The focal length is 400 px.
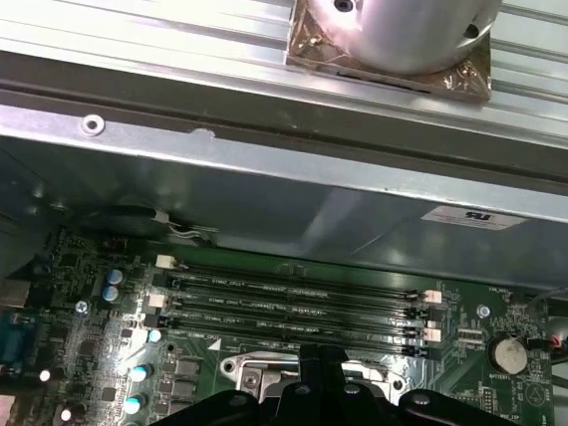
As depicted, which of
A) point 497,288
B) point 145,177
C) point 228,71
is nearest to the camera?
point 145,177

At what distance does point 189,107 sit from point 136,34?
25.1cm

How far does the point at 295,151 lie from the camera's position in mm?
87

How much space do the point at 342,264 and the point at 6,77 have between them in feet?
0.594

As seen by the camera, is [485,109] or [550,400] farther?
[485,109]

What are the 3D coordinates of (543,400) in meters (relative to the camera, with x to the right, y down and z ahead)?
(0.152, 0.110, 0.225)

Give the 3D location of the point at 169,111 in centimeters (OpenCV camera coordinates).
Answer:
(-2.5, -2.2, 8.6)

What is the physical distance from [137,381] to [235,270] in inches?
2.99

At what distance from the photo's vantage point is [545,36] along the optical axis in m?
0.328

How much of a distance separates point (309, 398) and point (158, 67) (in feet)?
0.848

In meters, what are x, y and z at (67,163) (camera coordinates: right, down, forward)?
(-0.072, -0.016, 0.133)

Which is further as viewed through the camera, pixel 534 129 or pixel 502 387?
pixel 534 129

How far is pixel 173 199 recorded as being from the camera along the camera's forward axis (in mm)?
163

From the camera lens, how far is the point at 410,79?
29.2 centimetres

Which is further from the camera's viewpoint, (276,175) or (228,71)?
(228,71)

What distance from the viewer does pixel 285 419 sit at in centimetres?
9.2

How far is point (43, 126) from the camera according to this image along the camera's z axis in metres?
0.083

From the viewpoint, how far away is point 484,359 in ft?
0.747

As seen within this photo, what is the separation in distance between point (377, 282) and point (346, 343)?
40mm

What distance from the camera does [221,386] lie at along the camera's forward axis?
0.690 ft

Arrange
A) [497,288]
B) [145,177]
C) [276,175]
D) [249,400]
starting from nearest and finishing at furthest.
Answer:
[276,175]
[249,400]
[145,177]
[497,288]

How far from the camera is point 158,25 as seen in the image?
29.7cm

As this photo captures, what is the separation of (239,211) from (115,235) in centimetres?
9.5
